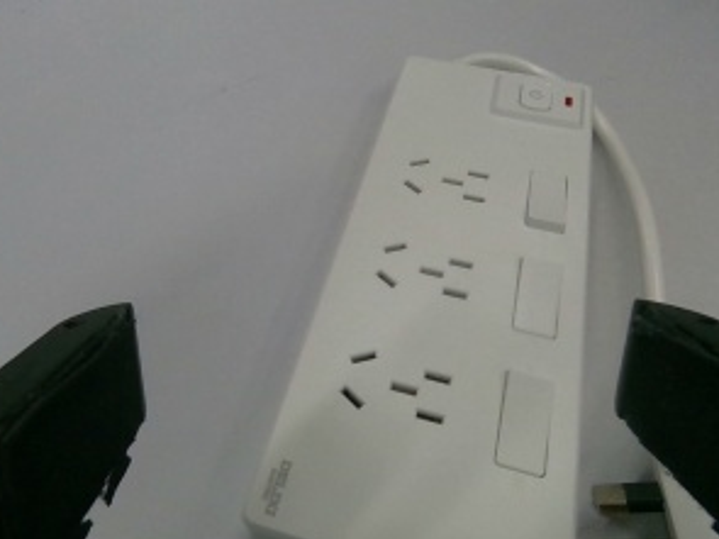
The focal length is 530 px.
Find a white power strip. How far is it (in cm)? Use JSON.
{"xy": [415, 479], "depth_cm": 14.5}
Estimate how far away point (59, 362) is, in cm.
7.1
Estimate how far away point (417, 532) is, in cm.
13.8
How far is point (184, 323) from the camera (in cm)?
20.0
